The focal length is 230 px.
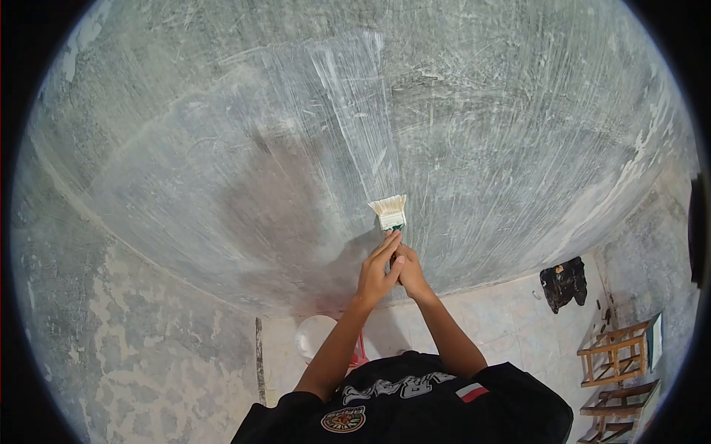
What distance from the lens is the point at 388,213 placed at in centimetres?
54.4

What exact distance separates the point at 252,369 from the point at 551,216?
1843 millimetres

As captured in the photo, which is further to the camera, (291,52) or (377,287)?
(377,287)

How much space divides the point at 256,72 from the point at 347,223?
419 mm

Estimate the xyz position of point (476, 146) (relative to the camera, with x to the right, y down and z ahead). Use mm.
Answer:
(237, -171, 394)

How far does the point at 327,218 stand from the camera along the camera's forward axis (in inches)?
21.84

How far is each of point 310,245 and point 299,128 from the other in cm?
38.7

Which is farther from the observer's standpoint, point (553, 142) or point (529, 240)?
point (529, 240)

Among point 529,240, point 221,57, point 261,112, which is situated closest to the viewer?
point 221,57

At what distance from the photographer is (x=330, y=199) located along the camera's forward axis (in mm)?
499

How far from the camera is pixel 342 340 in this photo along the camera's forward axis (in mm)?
457

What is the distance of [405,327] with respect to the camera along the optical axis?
1384 millimetres

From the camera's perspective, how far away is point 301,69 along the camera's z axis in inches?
9.80

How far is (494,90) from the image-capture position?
283 millimetres

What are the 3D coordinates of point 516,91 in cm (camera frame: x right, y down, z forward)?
(27.8, -24.8, 27.5)

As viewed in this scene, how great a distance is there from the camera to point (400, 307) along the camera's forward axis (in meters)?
1.428

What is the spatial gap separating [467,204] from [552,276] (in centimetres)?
155.6

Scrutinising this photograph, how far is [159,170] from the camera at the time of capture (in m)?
0.332

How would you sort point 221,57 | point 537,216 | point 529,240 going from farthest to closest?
point 529,240 > point 537,216 > point 221,57

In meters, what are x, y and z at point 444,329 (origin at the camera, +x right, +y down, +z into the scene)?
(0.184, 0.213, 0.435)

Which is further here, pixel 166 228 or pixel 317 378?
pixel 166 228

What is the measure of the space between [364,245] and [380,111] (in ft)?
1.454

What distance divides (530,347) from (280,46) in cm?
192.4
